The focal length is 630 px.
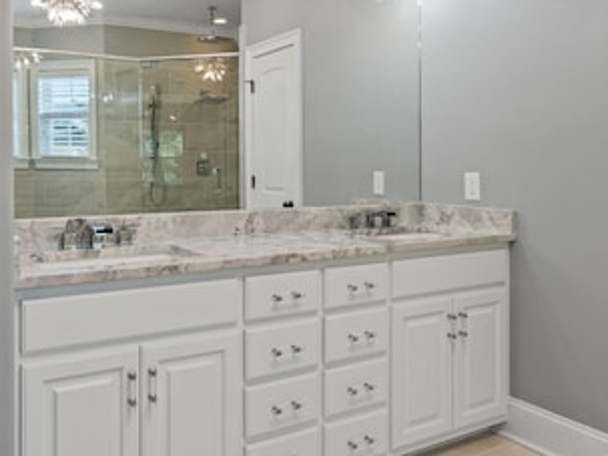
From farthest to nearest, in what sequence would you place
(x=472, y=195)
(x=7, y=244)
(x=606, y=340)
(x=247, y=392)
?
(x=472, y=195)
(x=606, y=340)
(x=247, y=392)
(x=7, y=244)

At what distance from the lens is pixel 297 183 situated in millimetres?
2819

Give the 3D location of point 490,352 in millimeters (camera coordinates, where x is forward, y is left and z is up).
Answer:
(2767, -779, -511)

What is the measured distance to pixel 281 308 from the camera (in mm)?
2140

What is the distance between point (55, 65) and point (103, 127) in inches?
11.2

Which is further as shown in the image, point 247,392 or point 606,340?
point 606,340

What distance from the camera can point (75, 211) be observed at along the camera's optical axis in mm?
2271

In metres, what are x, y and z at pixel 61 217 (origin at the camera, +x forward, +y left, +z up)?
(2.23, 0.88, 0.04)

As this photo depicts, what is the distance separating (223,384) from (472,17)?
1953mm

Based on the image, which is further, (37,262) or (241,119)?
(241,119)

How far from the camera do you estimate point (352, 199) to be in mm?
3017

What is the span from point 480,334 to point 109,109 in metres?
1.76

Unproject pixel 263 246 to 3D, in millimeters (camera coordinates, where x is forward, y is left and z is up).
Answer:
(2342, 153, -60)

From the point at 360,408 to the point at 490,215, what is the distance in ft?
3.45

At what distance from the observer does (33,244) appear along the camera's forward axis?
2.16m

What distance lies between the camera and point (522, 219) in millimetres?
2737

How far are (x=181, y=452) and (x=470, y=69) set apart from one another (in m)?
2.03

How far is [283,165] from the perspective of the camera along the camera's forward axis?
2.77 m

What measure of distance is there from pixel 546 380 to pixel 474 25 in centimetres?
156

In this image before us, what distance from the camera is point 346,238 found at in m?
2.73

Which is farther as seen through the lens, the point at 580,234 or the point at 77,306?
the point at 580,234

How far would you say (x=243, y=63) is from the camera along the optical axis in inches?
104

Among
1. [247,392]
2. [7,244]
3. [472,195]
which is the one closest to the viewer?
[7,244]
